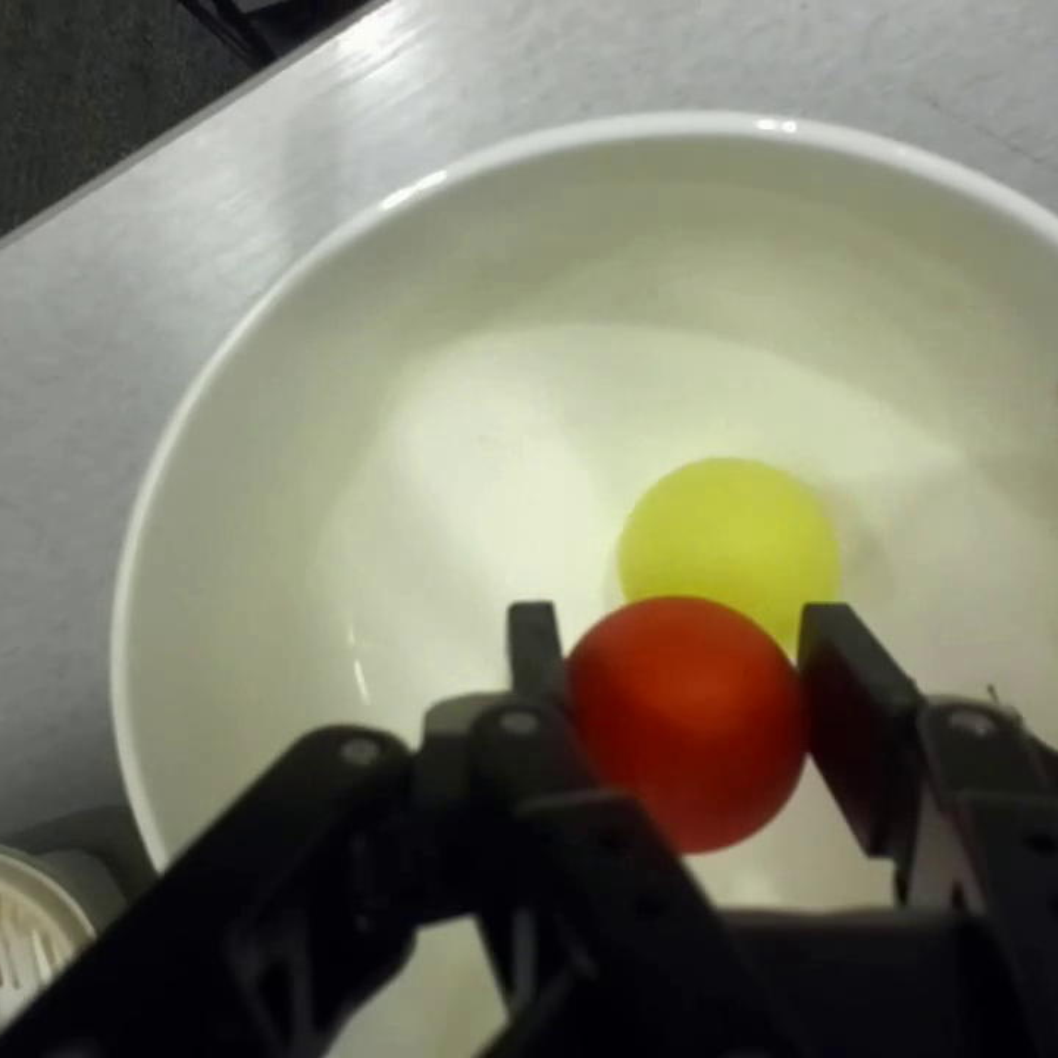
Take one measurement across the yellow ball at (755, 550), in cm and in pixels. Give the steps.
Physical size ≈ 3.9 cm
Edges: (631, 512), (837, 576)
Size in the image = sqrt((837 - 631)^2 + (576 - 512)^2) = 216 px
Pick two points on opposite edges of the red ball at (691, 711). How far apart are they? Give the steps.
Physical size ≈ 3.7 cm
Edges: (601, 621), (784, 804)
Size in the image = sqrt((784 - 601)^2 + (804 - 621)^2) = 259 px
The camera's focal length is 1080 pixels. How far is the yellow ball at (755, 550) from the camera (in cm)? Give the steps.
Depth = focal length * physical size / size in the image = 1080 * 3.9 / 216 = 19.5 cm
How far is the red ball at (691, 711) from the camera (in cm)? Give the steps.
Depth = focal length * physical size / size in the image = 1080 * 3.7 / 259 = 15.4 cm
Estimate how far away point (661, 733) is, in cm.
15.1
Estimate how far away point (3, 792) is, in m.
0.284
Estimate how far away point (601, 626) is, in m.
0.167
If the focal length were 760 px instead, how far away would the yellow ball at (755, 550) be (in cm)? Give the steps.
Depth = focal length * physical size / size in the image = 760 * 3.9 / 216 = 13.7 cm
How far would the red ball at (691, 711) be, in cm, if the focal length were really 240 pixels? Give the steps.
Depth = focal length * physical size / size in the image = 240 * 3.7 / 259 = 3.4 cm
